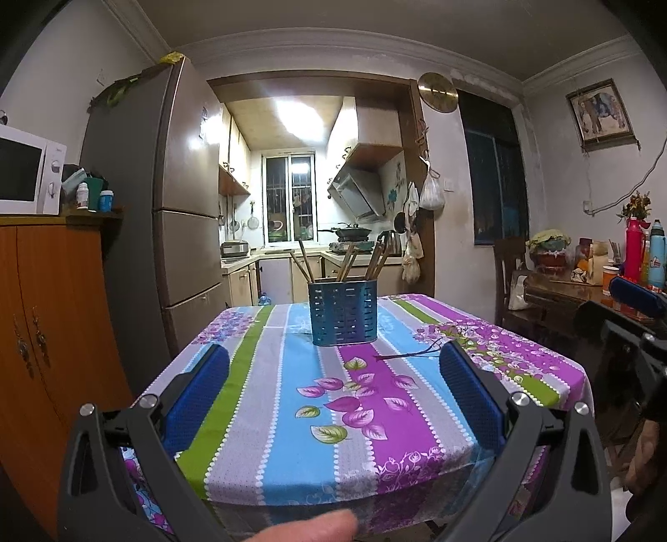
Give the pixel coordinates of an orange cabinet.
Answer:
(46, 317)

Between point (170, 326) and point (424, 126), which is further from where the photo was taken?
point (424, 126)

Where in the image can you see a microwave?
(29, 171)

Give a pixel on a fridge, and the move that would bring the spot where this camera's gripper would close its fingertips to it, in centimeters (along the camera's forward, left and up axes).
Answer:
(167,234), offset (63.1, 59.5, 18.3)

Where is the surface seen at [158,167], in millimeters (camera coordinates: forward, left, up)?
(698, 633, 388)

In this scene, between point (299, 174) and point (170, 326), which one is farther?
point (299, 174)

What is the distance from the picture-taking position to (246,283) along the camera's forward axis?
87.28 inches

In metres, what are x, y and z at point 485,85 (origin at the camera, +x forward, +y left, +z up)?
(1.484, -1.340, 1.689)

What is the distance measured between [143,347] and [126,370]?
0.182 meters

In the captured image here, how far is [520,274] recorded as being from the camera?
1557mm

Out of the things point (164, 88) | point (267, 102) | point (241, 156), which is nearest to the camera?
point (164, 88)

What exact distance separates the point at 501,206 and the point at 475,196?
33.7 centimetres

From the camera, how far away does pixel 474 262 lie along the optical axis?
1659mm

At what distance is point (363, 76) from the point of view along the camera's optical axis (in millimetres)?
1363

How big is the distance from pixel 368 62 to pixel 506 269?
1.862m

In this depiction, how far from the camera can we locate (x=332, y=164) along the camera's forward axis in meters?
2.858

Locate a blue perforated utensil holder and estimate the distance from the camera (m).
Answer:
[343, 313], 0.539 m

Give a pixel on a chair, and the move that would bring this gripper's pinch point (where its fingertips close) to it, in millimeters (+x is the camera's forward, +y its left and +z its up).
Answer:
(511, 284), offset (1502, -1362, -29)

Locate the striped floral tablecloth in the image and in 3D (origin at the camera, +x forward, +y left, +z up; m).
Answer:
(267, 417), at (0.299, 0.091, -0.191)

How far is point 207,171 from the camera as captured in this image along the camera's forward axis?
1065 millimetres

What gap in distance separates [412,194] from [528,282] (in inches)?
38.23

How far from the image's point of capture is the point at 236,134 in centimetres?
235.2

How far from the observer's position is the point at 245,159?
113.86 inches
